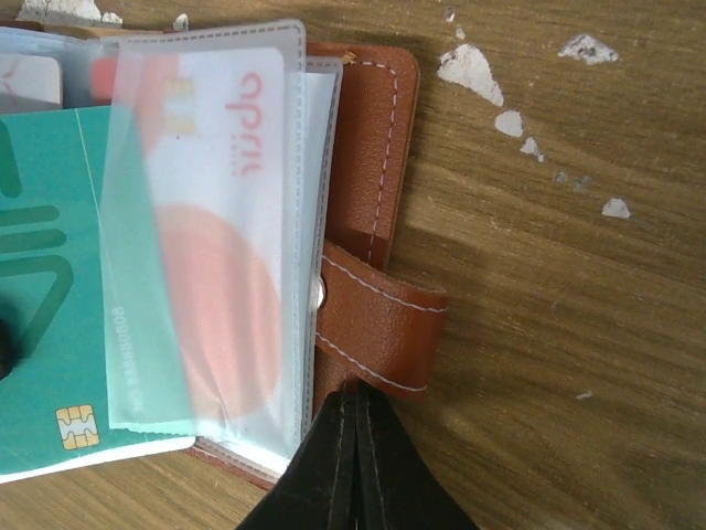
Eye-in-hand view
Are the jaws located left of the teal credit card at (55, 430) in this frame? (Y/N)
N

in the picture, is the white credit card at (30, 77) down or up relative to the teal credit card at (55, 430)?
up

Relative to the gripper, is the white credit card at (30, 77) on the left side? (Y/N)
Y

